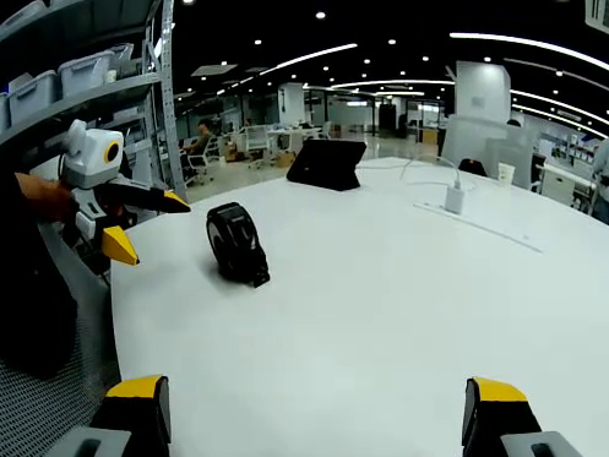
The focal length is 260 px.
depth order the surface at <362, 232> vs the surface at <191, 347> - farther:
the surface at <362, 232>
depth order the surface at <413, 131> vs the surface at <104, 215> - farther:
the surface at <413, 131>
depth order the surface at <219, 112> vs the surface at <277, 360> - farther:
the surface at <219, 112>
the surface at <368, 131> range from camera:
513 cm
